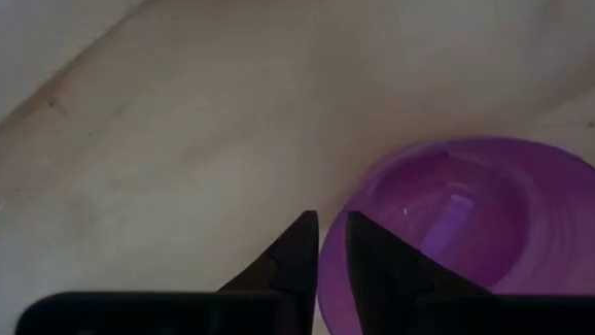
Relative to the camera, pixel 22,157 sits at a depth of 19 cm.
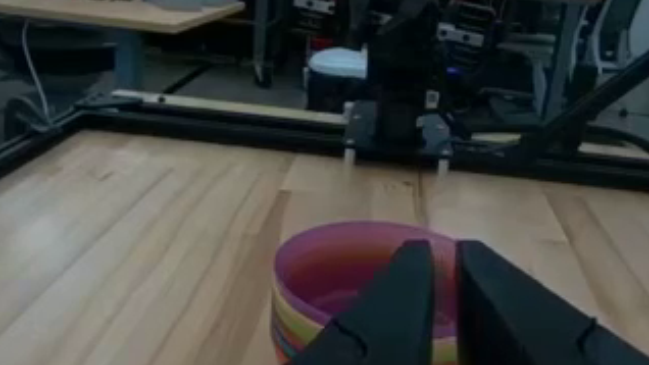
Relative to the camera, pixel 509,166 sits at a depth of 78 cm.
